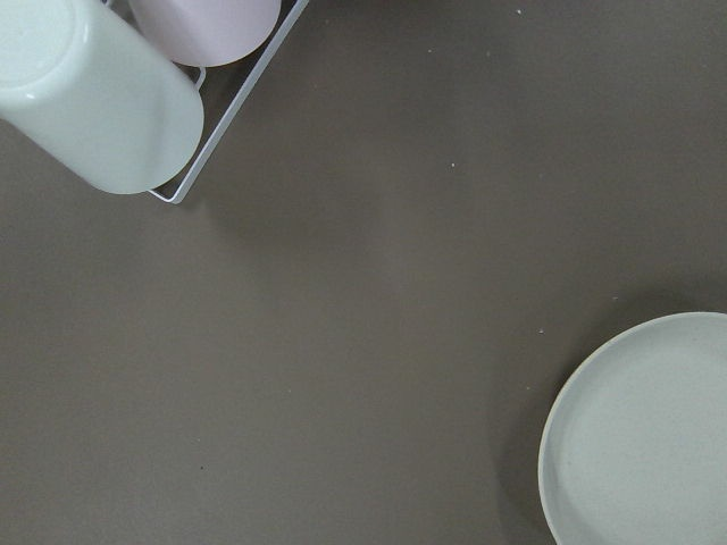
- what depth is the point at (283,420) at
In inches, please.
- ~14.2 inches
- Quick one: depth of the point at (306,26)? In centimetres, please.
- ~35.2 centimetres
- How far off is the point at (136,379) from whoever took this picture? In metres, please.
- ~0.360 metres
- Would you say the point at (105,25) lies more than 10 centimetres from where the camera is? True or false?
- true
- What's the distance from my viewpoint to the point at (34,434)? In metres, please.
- ~0.361 metres
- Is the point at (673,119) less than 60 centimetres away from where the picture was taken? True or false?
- true
